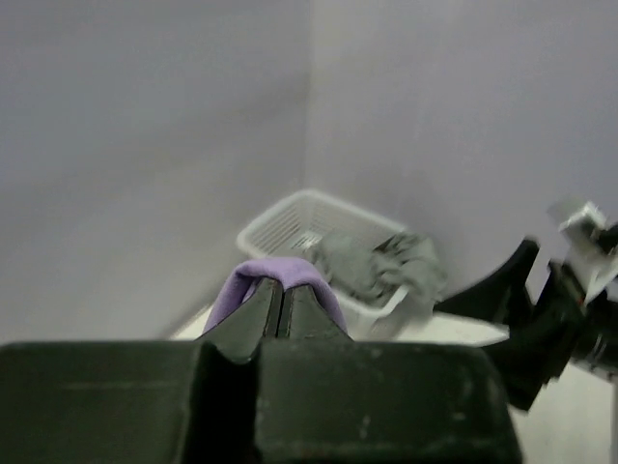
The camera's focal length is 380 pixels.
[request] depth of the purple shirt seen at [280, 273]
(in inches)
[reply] Around 5 in.
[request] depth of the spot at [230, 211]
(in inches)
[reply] Roughly 29 in from the viewpoint.
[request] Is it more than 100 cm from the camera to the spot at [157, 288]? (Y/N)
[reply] N
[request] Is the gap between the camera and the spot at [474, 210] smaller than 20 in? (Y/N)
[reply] N
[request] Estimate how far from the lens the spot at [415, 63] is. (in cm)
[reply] About 67 cm.
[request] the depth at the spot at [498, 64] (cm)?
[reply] Roughly 60 cm.
